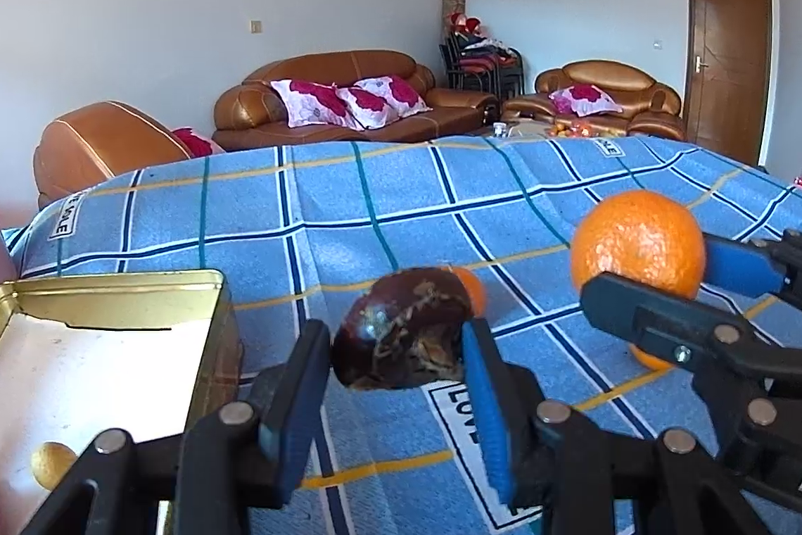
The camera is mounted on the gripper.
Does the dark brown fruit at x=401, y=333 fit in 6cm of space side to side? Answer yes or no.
Yes.
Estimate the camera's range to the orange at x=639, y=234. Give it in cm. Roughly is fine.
12
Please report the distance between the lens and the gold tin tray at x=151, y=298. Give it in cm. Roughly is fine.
24
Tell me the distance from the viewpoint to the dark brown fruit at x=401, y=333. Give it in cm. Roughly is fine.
11
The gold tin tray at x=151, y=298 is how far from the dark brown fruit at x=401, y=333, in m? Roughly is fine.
0.21
